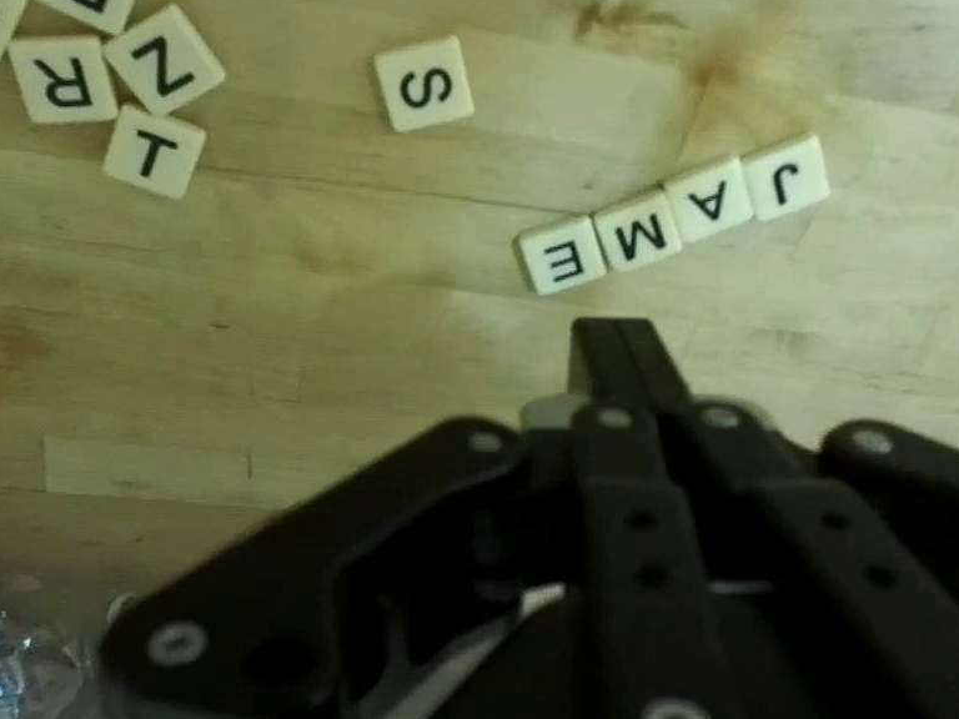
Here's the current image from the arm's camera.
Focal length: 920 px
Quick check: width of the tile at pixel <161, 56>?
Answer: About 20 millimetres.
Please report the distance between the lens and the tile at pixel <161, 56>.
Answer: About 191 millimetres.
